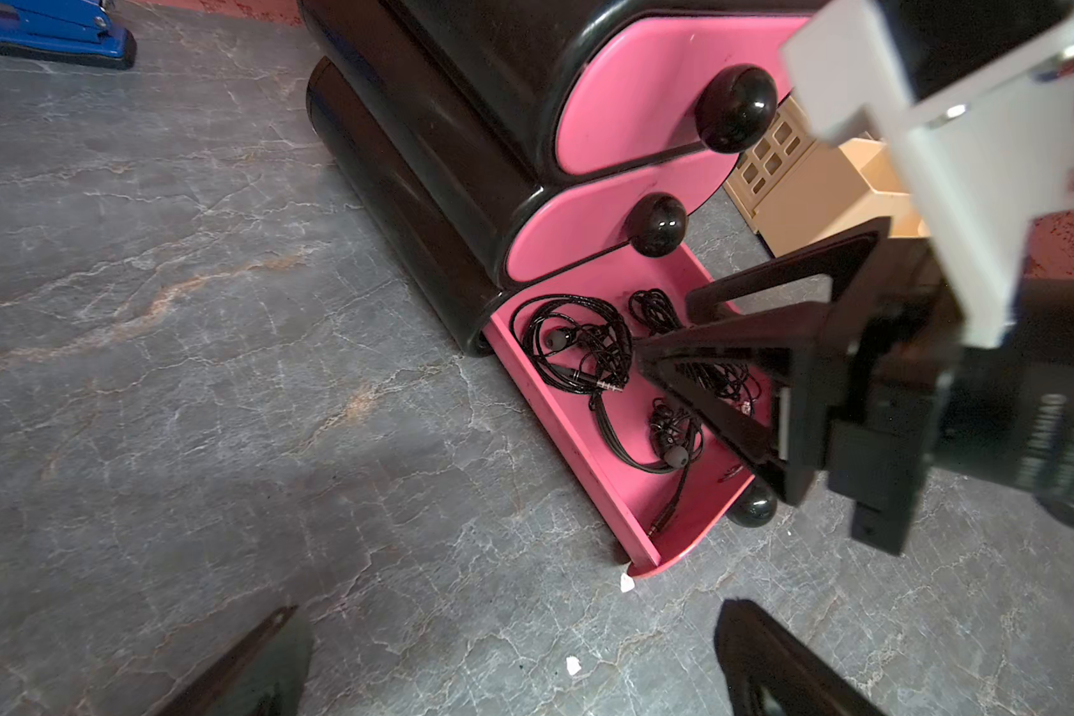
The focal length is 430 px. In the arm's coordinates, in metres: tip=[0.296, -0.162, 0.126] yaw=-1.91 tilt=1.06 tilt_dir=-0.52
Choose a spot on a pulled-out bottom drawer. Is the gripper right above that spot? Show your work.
Pulled-out bottom drawer: at (537, 399)
Spot straight below the gripper: (436, 646)
Error right in the picture ≈ 0.039 m
Error up in the picture ≈ 0.107 m
Picture right, in the arm's axes = (cos(yaw), sin(yaw)) = (cos(-1.91), sin(-1.91)) = (-0.333, -0.943)
Picture up, in the arm's axes = (-sin(yaw), cos(yaw)) = (0.943, -0.333)
Move = error right × picture right + error up × picture up = 0.039 × (-0.333, -0.943) + 0.107 × (0.943, -0.333) = (0.088, -0.072) m
Target = tip + move = (0.296, -0.162) + (0.088, -0.072) = (0.384, -0.234) m
Length of the move = √(0.088² + (-0.072)²) = 0.114 m
Lined up (within 0.02 m)? 0.114 ≥ 0.02, so no
